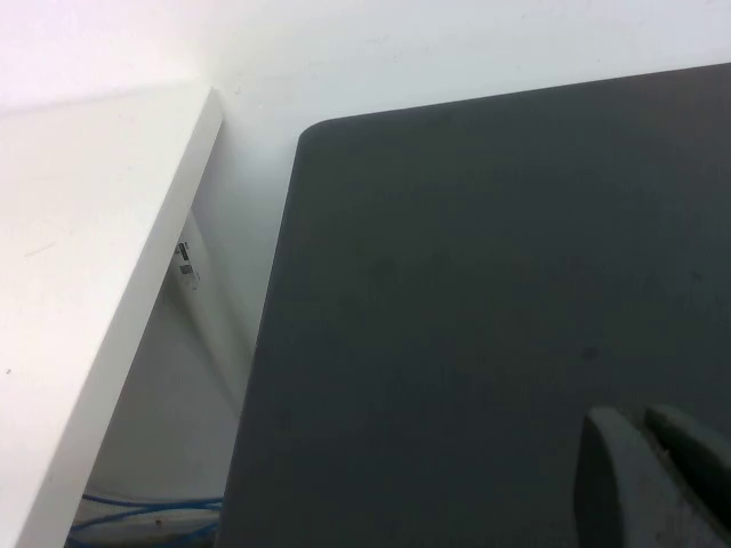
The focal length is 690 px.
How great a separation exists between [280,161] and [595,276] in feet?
1.197

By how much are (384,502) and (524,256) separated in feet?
0.635

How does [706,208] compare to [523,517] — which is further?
[706,208]

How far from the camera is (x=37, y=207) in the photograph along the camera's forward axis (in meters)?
0.576

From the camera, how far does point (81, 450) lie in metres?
0.404

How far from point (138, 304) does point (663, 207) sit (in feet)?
1.200

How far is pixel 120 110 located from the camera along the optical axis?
0.674 m

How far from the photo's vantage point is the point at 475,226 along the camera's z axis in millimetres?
494

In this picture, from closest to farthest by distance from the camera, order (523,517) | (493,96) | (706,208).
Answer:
(523,517) < (706,208) < (493,96)

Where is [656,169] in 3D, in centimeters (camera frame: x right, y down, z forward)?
(21.0, -8.0, 49.2)

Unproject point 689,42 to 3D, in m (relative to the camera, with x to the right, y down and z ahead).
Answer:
(0.278, -0.202, 0.586)

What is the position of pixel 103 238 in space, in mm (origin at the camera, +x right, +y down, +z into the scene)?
(-193, -34, 529)

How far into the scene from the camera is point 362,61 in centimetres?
61.8

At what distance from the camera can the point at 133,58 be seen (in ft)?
2.116

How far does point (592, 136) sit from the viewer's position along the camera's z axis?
532mm

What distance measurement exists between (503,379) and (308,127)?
0.363 m

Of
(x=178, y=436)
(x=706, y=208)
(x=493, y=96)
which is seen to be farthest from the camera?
(x=178, y=436)

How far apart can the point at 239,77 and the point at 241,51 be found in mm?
24

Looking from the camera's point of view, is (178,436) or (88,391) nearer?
(88,391)

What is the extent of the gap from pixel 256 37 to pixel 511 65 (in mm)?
224

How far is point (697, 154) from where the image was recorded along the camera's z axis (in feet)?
1.623

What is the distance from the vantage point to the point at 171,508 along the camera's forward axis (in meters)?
0.949

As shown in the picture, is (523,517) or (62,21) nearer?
(523,517)
